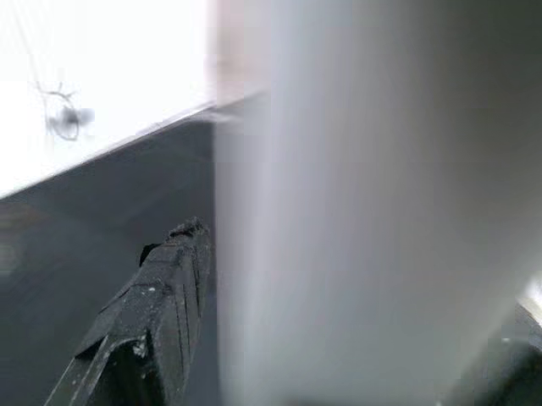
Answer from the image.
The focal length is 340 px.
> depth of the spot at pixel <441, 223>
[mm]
54
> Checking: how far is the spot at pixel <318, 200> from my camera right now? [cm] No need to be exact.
6
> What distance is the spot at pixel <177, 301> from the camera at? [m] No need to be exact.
0.07
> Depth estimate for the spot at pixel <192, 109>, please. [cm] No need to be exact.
72
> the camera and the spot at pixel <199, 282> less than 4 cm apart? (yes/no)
No.
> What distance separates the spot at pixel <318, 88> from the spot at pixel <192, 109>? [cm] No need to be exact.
69
